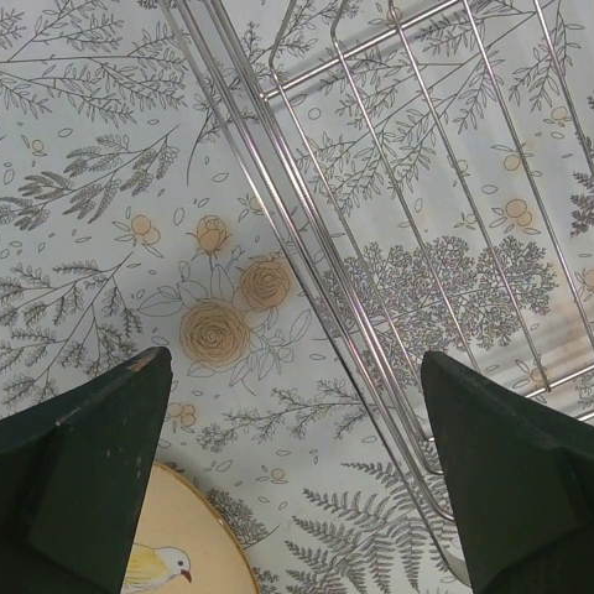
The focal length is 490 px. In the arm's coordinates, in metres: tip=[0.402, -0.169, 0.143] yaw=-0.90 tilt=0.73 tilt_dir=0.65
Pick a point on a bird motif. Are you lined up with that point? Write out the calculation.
Bird motif: pixel (154, 568)
Spot straight below the gripper: (294, 302)
Error right in the image: about -0.084 m
Error up in the image: about -0.164 m
Image right, in the arm's axes = (cos(yaw), sin(yaw)) = (cos(-0.90), sin(-0.90)) = (0.622, -0.783)
Image up, in the arm's axes = (-sin(yaw), cos(yaw)) = (0.783, 0.622)
Move = error right * image right + error up * image up = -0.084 * (0.622, -0.783) + (-0.164) * (0.783, 0.622) = (-0.181, -0.036) m
New position = tip + move = (0.402, -0.169) + (-0.181, -0.036) = (0.221, -0.205) m
Length of the move = sqrt((-0.181)^2 + (-0.036)^2) = 0.185 m
Lined up (within 0.02 m)? 0.185 >= 0.02, so no
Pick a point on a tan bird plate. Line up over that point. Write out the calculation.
Tan bird plate: pixel (187, 551)
Spot straight below the gripper: (294, 302)
Error right in the image: about -0.063 m
Error up in the image: about -0.150 m
Image right, in the arm's axes = (cos(yaw), sin(yaw)) = (cos(-0.90), sin(-0.90)) = (0.622, -0.783)
Image up, in the arm's axes = (-sin(yaw), cos(yaw)) = (0.783, 0.622)
Move = error right * image right + error up * image up = -0.063 * (0.622, -0.783) + (-0.150) * (0.783, 0.622) = (-0.157, -0.044) m
New position = tip + move = (0.402, -0.169) + (-0.157, -0.044) = (0.245, -0.213) m
Length of the move = sqrt((-0.157)^2 + (-0.044)^2) = 0.163 m
Already lined up (within 0.02 m)? 0.163 >= 0.02, so no
